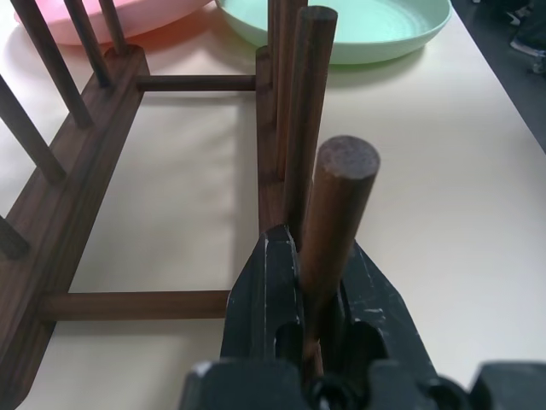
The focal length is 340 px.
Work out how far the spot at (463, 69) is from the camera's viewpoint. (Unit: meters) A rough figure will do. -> 0.23 m
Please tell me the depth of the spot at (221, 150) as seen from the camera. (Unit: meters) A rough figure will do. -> 0.18 m
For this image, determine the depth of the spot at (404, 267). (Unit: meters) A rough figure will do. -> 0.13 m
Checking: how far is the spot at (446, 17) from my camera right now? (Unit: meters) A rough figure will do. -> 0.23 m
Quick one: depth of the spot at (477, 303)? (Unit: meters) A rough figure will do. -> 0.12 m
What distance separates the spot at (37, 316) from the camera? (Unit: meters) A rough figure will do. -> 0.11 m
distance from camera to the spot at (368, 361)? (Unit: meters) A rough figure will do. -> 0.06 m
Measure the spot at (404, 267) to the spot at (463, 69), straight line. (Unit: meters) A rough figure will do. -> 0.18 m
